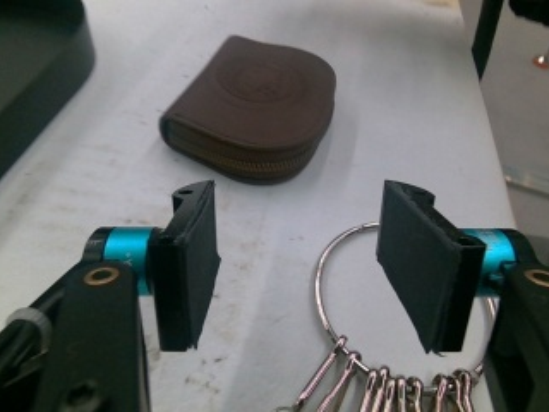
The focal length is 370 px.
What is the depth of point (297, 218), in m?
0.200
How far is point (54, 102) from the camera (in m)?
0.218
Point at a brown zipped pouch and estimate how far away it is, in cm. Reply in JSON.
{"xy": [254, 117], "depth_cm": 20.2}
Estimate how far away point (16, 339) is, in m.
0.062
